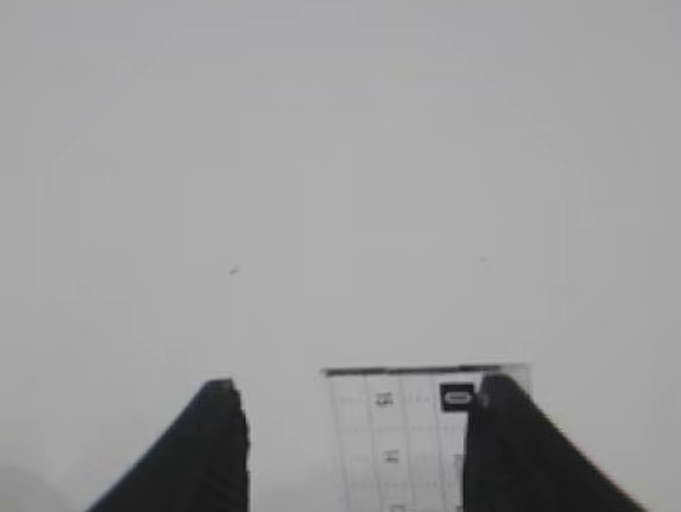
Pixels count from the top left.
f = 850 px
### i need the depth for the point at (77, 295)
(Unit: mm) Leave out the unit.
417

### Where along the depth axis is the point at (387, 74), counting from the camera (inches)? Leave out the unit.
21.7

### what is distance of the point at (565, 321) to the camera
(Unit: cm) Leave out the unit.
34.9

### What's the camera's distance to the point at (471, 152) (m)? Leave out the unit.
0.461

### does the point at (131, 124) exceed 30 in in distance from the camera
no

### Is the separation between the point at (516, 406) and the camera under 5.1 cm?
no

